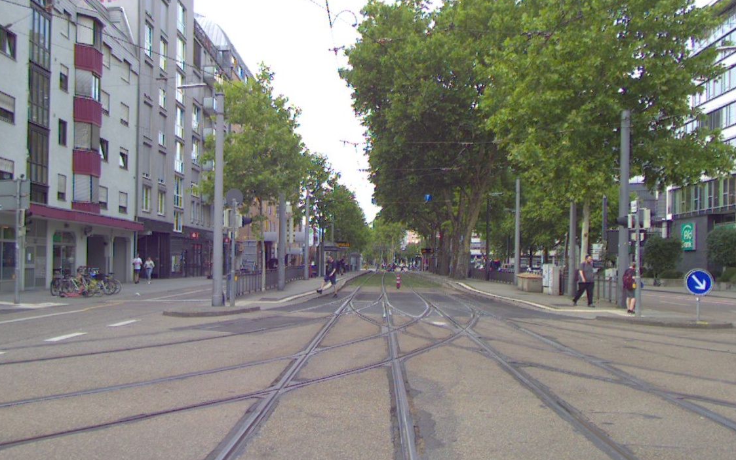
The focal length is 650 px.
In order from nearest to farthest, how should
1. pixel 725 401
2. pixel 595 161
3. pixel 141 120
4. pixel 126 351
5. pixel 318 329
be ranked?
pixel 725 401 → pixel 126 351 → pixel 318 329 → pixel 595 161 → pixel 141 120

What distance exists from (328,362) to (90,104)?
3007 cm

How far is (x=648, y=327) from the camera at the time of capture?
1594 centimetres

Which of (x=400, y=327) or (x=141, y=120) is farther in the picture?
(x=141, y=120)

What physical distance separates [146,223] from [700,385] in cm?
4194

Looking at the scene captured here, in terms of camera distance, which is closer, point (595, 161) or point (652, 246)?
point (595, 161)

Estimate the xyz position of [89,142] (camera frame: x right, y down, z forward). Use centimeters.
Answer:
(-1530, -465, 3382)

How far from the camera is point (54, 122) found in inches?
1235

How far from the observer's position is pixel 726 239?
49.2 m

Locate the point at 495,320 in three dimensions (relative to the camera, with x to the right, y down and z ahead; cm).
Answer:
(307, 215, 1649)

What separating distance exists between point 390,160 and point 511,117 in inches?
847

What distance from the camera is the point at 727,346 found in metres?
12.7

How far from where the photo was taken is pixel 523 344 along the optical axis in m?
12.0

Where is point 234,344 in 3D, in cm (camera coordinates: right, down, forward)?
(-219, 180, 1032)

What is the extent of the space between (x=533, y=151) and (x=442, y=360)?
53.7ft

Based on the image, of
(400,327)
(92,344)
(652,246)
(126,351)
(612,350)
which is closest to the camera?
(126,351)

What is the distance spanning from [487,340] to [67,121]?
28.3m

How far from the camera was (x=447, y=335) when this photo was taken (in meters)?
12.9

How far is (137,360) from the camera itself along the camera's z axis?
8.52 metres

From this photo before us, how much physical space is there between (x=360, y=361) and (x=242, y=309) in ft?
29.6

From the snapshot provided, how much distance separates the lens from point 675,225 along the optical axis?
73.5 meters

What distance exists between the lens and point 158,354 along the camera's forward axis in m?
8.99

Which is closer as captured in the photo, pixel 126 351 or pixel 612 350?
pixel 126 351
